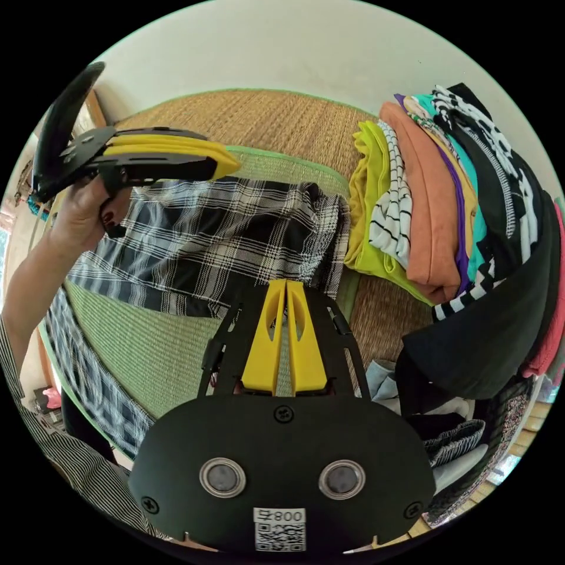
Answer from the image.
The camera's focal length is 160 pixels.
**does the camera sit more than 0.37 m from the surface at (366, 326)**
No

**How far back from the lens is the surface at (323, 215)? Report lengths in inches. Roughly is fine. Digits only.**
6

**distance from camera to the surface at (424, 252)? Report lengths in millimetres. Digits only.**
84

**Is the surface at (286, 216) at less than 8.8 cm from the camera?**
No

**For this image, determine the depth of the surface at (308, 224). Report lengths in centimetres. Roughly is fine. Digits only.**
15

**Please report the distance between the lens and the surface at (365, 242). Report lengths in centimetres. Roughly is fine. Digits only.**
12

